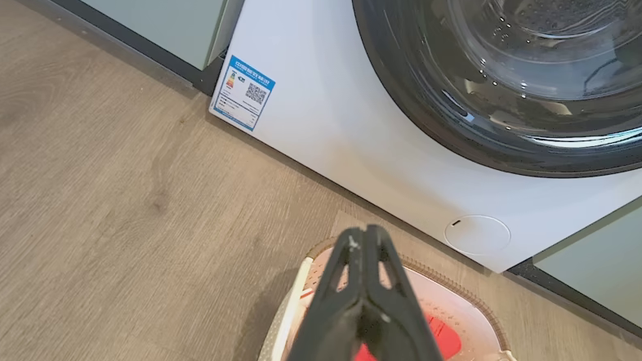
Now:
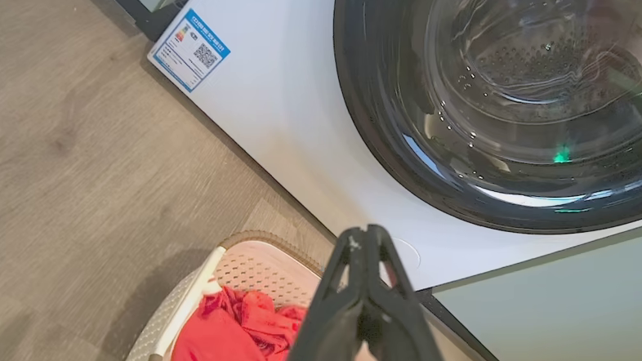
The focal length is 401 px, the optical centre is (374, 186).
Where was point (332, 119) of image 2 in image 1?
[383, 116]
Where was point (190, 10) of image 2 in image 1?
[232, 57]
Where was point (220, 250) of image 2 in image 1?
[305, 264]
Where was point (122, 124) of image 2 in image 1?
[203, 174]
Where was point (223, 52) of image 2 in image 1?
[269, 85]
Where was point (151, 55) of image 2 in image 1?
[212, 108]
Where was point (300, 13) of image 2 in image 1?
[324, 25]
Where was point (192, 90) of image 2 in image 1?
[253, 128]
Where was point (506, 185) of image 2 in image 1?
[569, 130]
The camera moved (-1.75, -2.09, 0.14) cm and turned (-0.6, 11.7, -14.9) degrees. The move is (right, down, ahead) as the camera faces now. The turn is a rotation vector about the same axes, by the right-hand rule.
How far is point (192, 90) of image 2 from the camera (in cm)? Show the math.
In image 1: (253, 128)
Lens distortion: small
Without the rotation = (253, 128) rotated by (0.6, -11.7, 14.9) degrees = (179, 76)
Disparity in y = 76 - 90 = -14 px
Pixels from centre = 76 - 186 = -110 px
Depth = (focal length × move down - pixels from centre × move ahead) / disparity = (401 × (-2.09) - (-110) × 0.14) / (-14) = (-838.09 - (-15.4)) / (-14) = -822.69 / (-14) = 58.8 cm
